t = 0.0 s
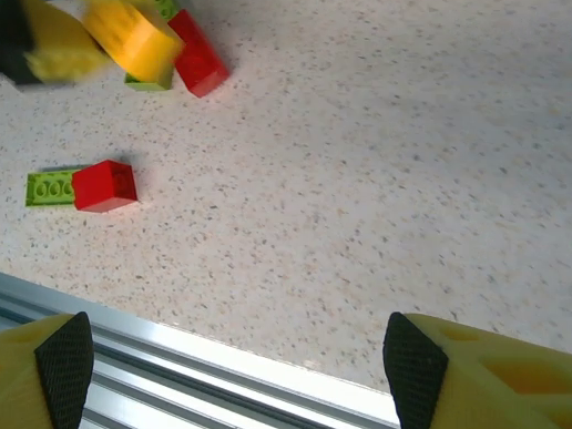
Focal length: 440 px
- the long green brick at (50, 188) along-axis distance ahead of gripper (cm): 27
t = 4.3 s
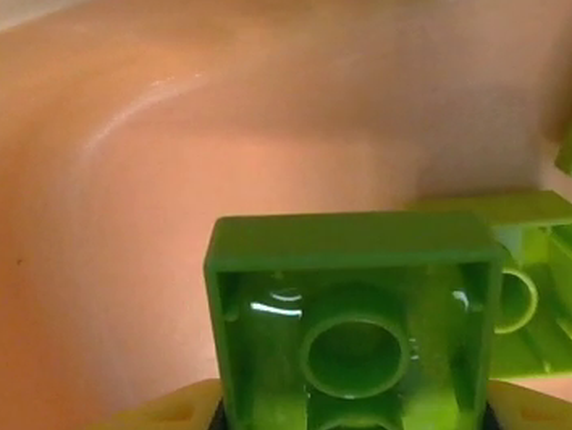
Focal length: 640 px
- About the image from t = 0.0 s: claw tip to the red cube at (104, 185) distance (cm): 27
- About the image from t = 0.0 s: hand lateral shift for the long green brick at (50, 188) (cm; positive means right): -16
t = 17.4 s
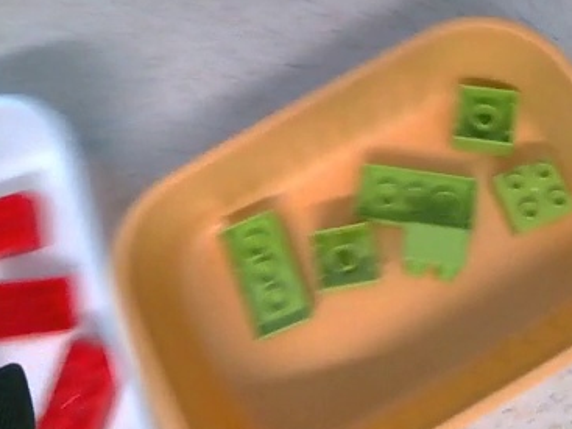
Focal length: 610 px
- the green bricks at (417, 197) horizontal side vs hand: right
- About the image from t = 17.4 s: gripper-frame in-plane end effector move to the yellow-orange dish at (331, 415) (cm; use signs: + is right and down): (1, 18)
